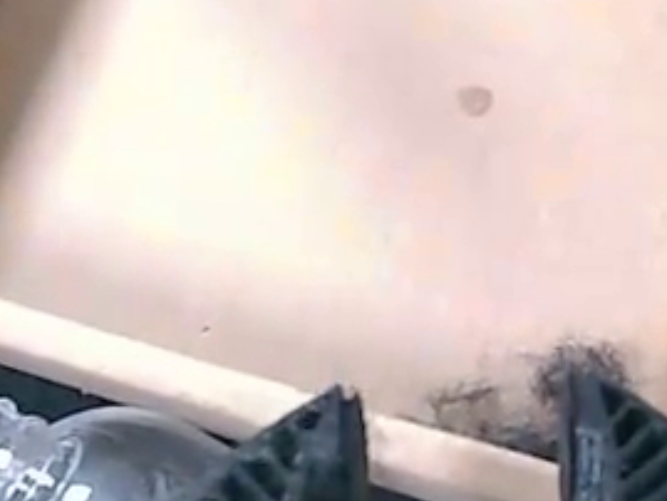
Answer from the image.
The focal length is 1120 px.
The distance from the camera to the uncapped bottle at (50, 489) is 18 cm.
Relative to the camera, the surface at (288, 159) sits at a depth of 22 cm.
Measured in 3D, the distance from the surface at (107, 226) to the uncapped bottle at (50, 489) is 6 cm.
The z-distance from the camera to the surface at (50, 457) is 18 cm.
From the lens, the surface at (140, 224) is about 22 cm away.
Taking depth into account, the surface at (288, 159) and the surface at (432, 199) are 3 cm apart.
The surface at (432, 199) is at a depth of 21 cm.
